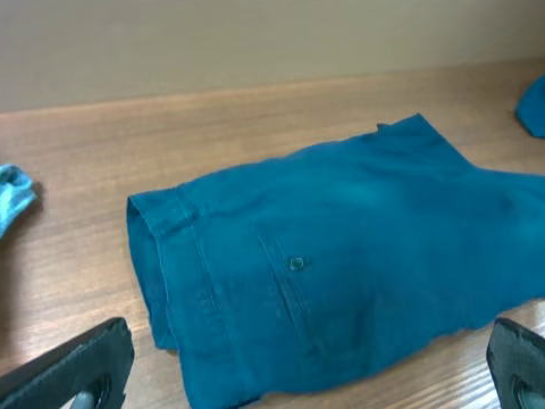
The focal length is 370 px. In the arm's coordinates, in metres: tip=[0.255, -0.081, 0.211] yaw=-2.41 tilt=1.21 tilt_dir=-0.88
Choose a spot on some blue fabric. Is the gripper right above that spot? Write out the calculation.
Blue fabric: at (336, 251)
Where the gripper would land: below the image
Offset right in the image: about 0.043 m
Offset up in the image: about 0.159 m
Image right, in the arm's axes = (cos(yaw), sin(yaw)) = (cos(-2.41), sin(-2.41)) = (-0.744, -0.668)
Image up, in the arm's axes = (-sin(yaw), cos(yaw)) = (0.668, -0.744)
Move = offset right * image right + offset up * image up = 0.043 * (-0.744, -0.668) + 0.159 * (0.668, -0.744) = (0.074, -0.147) m
Target = tip + move = (0.255, -0.081) + (0.074, -0.147) = (0.329, -0.228) m
Distance to move = sqrt(0.074^2 + (-0.147)^2) = 0.165 m
Lined up (within 0.02 m)? 0.165 >= 0.02, so no
